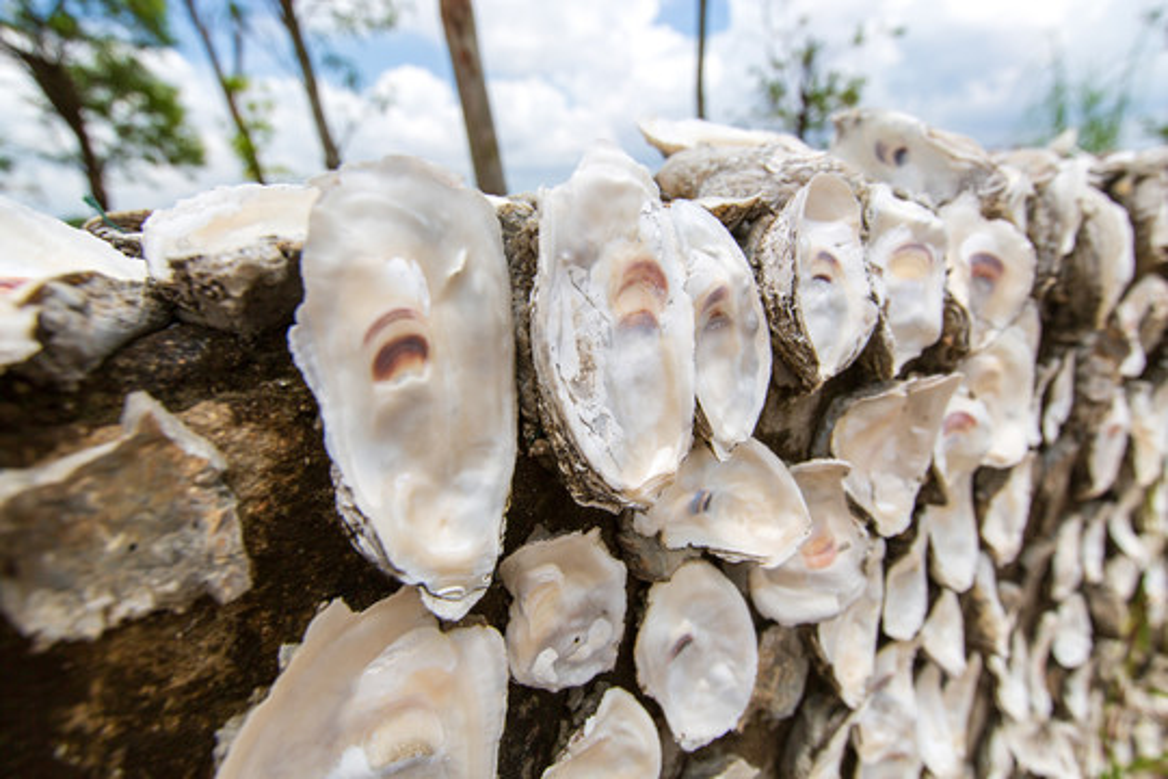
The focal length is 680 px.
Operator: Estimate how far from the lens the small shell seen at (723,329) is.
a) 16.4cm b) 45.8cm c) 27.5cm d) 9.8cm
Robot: c) 27.5cm
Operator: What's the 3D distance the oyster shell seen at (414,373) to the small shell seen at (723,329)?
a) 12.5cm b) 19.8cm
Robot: a) 12.5cm
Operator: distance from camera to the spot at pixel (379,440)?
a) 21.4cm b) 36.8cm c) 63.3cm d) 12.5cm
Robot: a) 21.4cm
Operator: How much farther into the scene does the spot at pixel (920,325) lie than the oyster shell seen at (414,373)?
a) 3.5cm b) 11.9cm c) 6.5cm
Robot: b) 11.9cm
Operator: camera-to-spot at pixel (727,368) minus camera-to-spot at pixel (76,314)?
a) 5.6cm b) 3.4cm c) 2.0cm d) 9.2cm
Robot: d) 9.2cm
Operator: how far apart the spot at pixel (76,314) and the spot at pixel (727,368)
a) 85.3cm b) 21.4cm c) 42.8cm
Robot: b) 21.4cm
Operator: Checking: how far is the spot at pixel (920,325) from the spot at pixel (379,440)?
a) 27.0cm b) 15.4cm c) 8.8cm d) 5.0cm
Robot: a) 27.0cm
